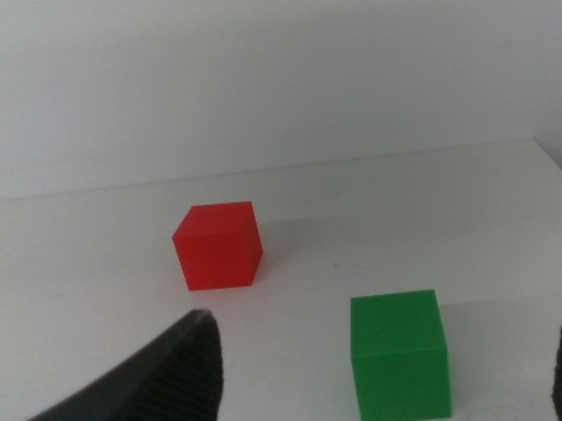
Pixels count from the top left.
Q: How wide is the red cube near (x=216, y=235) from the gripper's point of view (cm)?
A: 6.8
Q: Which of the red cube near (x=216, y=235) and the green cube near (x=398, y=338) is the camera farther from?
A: red cube
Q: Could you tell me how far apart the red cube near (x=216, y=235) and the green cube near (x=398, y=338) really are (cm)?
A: 18.6
